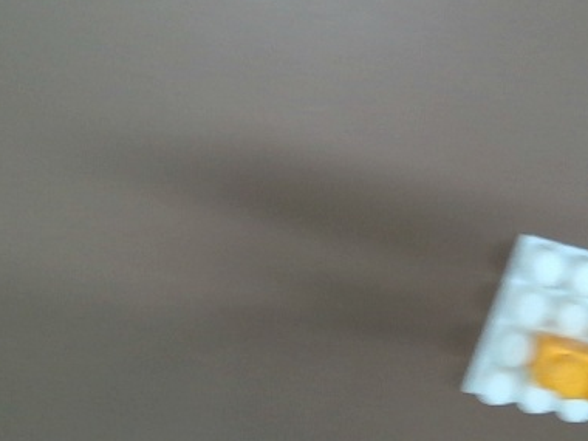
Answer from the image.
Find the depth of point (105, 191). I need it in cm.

40.6 cm

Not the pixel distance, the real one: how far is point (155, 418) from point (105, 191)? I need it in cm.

17.5 cm

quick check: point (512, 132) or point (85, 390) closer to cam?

point (512, 132)

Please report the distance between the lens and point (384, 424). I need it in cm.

44.8 cm

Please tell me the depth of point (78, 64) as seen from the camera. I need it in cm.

38.5 cm

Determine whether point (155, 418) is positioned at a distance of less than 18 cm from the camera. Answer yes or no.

no

